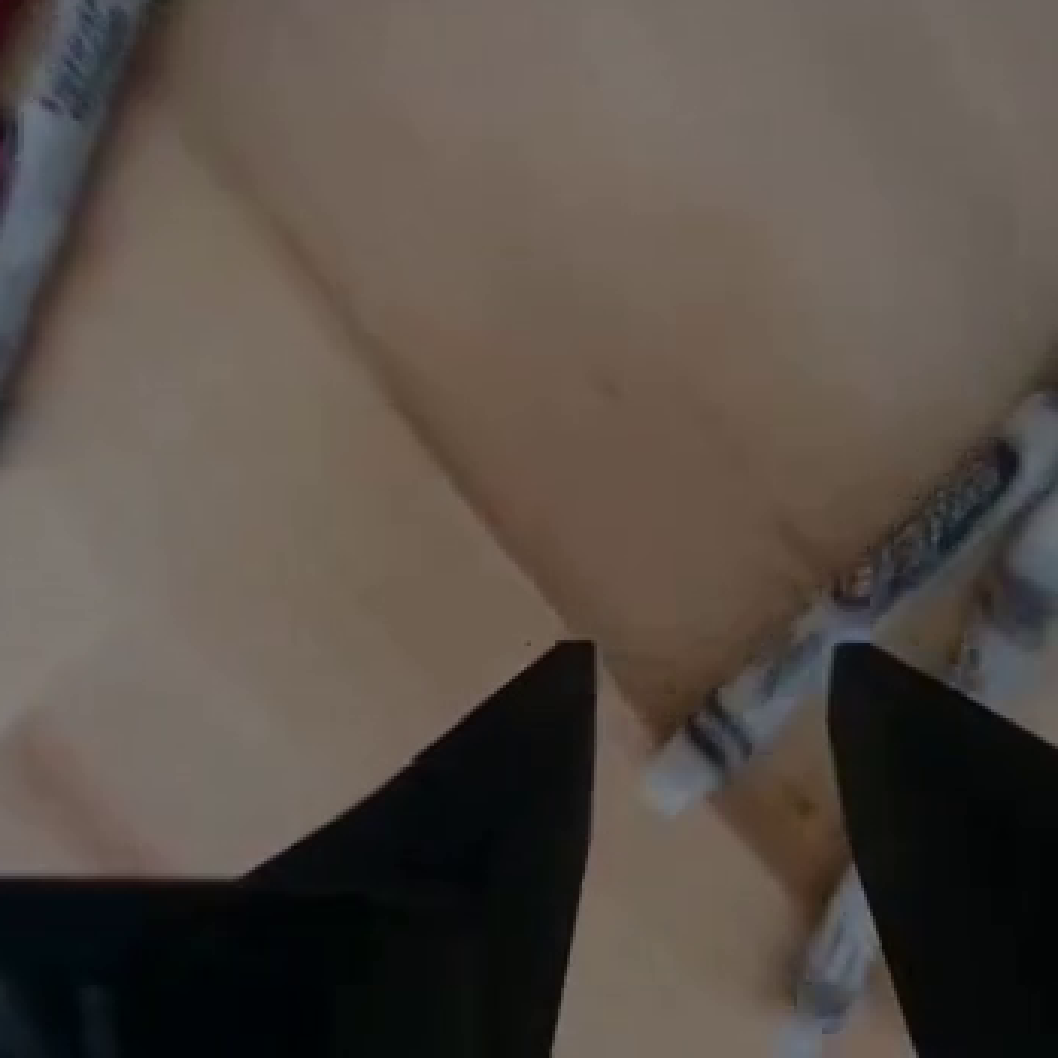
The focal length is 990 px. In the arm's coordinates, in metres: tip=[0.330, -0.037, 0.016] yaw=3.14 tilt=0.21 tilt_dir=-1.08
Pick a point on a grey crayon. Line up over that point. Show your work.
Grey crayon: pixel (907, 586)
Going straight down, the gripper lands at: (727, 641)
Error right in the picture ≈ 0.023 m
Error up in the picture ≈ 0.009 m
Picture right, in the arm's axes = (cos(yaw), sin(yaw)) = (cos(3.14), sin(3.14)) = (-1.000, 0.002)
Picture up, in the arm's axes = (-sin(yaw), cos(yaw)) = (-0.002, -1.000)
Move = error right * picture right + error up * picture up = 0.023 * (-1.000, 0.002) + 0.009 * (-0.002, -1.000) = (-0.023, -0.009) m
New position = tip + move = (0.330, -0.037) + (-0.023, -0.009) = (0.307, -0.046) m
Distance to move = sqrt((-0.023)^2 + (-0.009)^2) = 0.025 m
Lined up before the move (within 0.02 m)? 0.025 >= 0.02, so no
